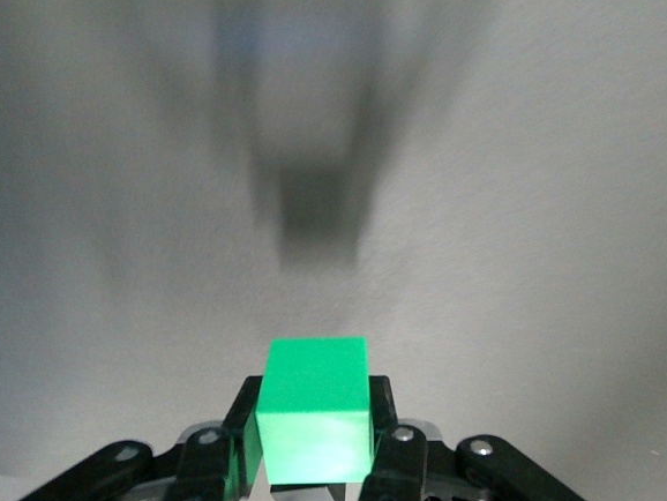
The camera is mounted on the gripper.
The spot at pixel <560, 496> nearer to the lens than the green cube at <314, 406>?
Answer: yes
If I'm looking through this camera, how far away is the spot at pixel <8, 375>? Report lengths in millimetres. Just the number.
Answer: 267
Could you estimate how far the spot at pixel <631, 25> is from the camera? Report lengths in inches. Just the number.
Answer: 5.7
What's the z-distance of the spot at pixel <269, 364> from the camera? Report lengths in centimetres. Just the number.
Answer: 15.1
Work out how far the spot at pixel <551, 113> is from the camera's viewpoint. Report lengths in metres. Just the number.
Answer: 0.164
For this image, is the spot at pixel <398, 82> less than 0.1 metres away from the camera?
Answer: no
